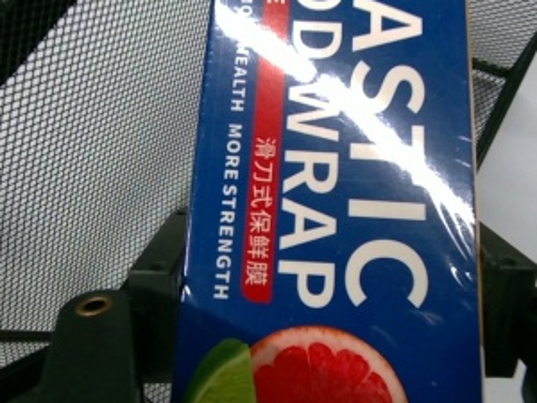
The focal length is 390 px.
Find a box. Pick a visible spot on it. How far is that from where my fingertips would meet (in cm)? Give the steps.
Where the fingertips would meet: pixel (313, 223), depth ≈ 11.2 cm
Box: pixel (328, 328), depth ≈ 6.7 cm
Forward = object depth - fingertip depth = 6.7 - 11.2 = -4.5 cm
Right of the fingertips ≈ -0.1 cm
Down from the fingertips ≈ 1.6 cm
Straight-line distance = √(forward² + right² + down²) = √((-4.5)² + (-0.1)² + 1.6²) = 4.8 cm
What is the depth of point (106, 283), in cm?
27.1
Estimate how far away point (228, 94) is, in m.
0.08
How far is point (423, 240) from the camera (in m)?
0.07
